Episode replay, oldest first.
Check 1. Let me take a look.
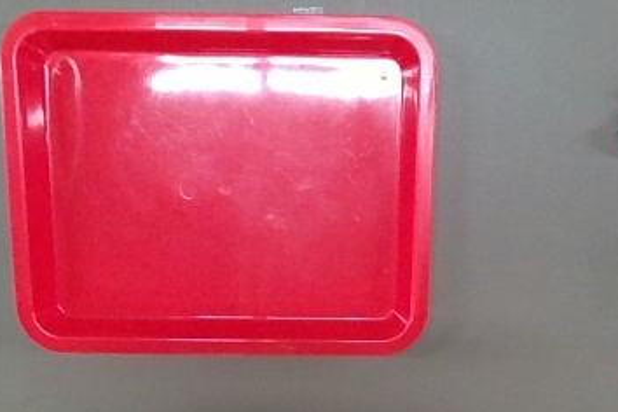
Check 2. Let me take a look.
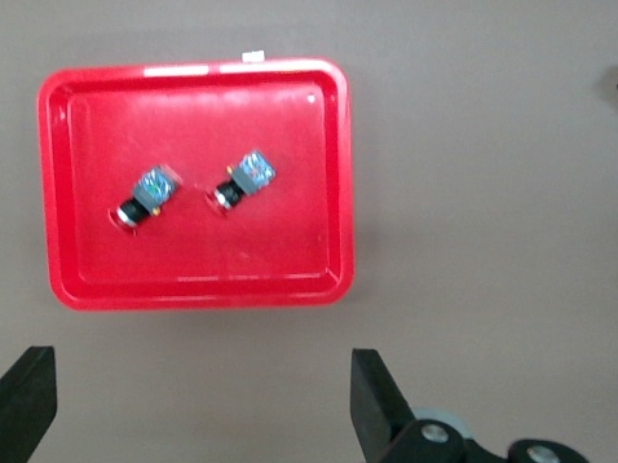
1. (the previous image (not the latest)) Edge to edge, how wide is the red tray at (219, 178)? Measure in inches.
I'd estimate 13.0 inches.
